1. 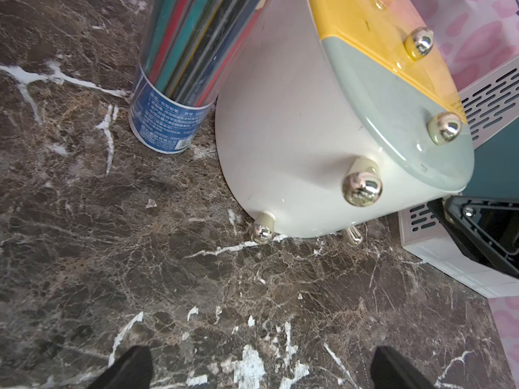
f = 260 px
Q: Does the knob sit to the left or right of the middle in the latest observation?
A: Right
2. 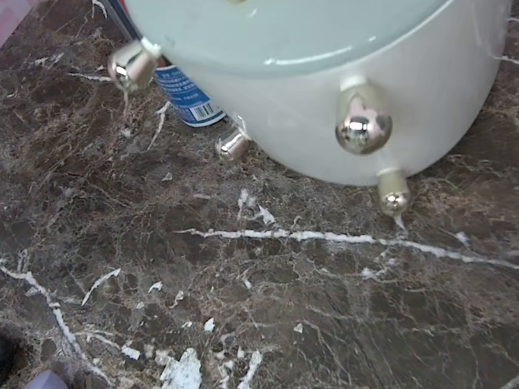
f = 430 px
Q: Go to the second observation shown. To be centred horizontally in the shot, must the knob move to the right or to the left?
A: Left
